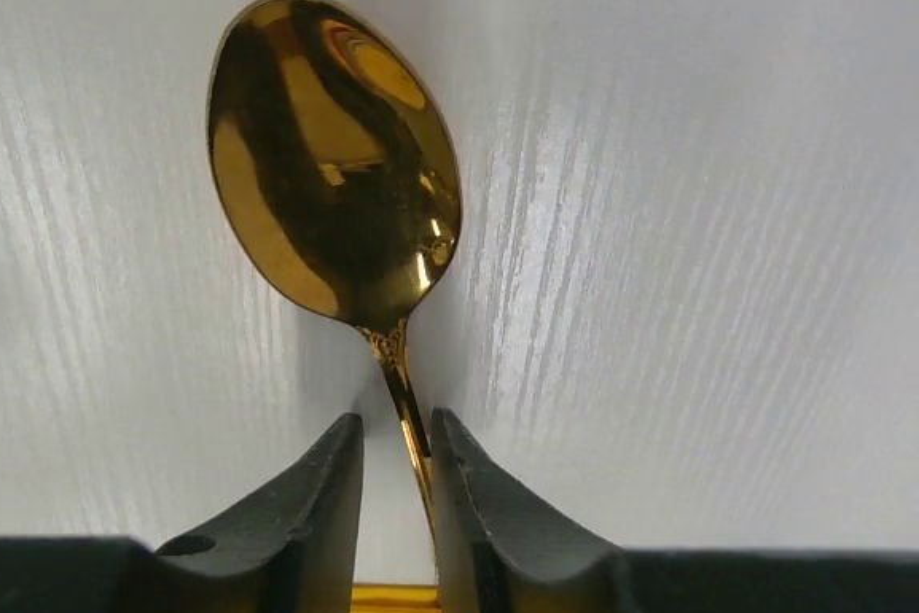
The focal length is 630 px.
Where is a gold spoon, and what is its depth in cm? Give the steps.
Pixel: (333, 155)
Endpoints: (286, 297), (457, 177)
Apparent size = sqrt((457 - 286)^2 + (297 - 177)^2) = 209 px
Real size: about 4.1 cm
Distance from the camera = focal length * real size / apparent size = 630 * 4.1 / 209 = 12.4 cm
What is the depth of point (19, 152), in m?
0.12
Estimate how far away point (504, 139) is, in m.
0.12
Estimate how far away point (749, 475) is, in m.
0.16
